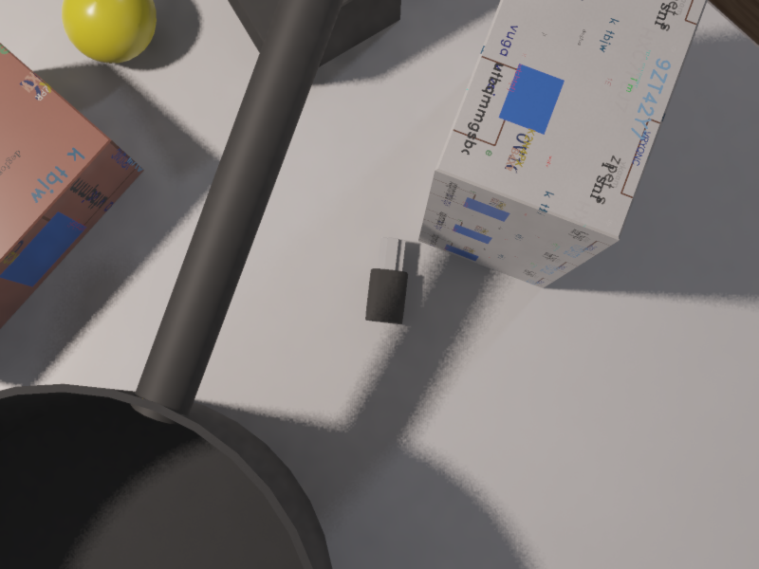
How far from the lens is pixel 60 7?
1.739 ft

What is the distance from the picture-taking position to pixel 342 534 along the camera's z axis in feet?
1.660

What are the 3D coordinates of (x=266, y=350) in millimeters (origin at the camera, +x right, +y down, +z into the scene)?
(-53, 31, 514)

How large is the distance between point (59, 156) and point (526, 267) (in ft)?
0.669

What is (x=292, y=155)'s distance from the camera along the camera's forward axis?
1.716ft

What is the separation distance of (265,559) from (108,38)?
9.72 inches

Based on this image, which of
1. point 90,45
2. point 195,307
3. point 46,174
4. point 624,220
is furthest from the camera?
point 90,45

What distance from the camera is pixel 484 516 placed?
0.506 meters

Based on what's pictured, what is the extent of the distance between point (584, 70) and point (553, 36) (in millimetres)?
15

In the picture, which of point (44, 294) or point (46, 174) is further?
point (44, 294)

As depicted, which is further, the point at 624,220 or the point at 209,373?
the point at 209,373

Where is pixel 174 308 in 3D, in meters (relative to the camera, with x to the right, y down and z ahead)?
(-0.074, 0.009, 0.396)

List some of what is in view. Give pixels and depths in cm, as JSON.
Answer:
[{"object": "box", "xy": [556, 132], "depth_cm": 35.1}]

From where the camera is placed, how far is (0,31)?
1.736ft

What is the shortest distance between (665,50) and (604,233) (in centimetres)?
6.3

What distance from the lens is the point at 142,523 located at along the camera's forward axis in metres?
0.503

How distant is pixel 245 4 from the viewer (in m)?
0.465

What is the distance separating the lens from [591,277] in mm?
517
